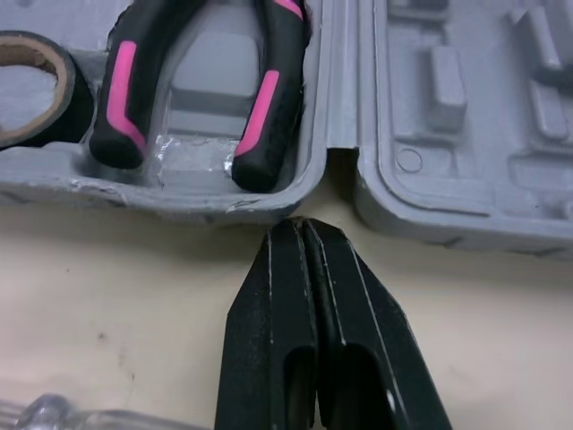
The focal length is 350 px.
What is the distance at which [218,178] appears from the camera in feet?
0.319

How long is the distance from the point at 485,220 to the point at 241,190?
6.4 centimetres

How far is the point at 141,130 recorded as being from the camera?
95 millimetres

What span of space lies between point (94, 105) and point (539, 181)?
0.426 ft

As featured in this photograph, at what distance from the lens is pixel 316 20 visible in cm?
10.7

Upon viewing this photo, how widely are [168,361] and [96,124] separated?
0.065 m

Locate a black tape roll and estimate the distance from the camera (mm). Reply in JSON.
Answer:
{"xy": [35, 99], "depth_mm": 95}

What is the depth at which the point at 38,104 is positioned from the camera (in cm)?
9.5

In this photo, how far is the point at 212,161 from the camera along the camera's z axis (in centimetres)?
9.9

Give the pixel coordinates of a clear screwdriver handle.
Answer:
(54, 414)

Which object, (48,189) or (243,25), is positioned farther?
(243,25)

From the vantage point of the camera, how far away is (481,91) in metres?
0.112

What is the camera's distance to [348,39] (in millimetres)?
107

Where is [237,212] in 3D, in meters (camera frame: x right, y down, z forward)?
(-0.012, 0.000, 0.082)

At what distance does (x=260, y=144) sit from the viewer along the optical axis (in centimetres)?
8.9

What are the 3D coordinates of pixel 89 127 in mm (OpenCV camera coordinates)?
(-57, -25, 100)

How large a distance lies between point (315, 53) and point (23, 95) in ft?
0.271

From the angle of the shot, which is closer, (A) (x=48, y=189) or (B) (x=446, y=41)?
(A) (x=48, y=189)
